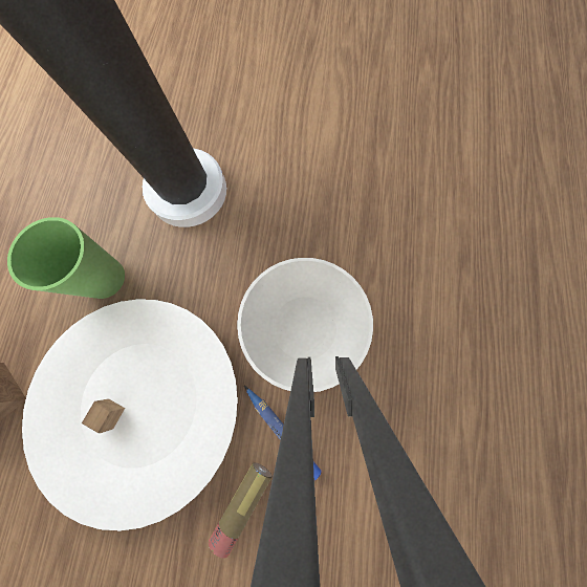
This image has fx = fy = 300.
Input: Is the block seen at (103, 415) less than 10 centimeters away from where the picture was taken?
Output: Nope.
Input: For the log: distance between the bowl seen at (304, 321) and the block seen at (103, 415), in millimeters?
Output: About 202 millimeters.
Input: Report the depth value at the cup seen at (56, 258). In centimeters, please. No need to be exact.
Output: About 29 centimeters.
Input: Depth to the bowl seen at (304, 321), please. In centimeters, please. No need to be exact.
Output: About 30 centimeters.
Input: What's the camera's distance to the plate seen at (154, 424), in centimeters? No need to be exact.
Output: About 29 centimeters.
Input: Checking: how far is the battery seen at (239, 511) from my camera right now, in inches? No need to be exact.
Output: About 10 inches.
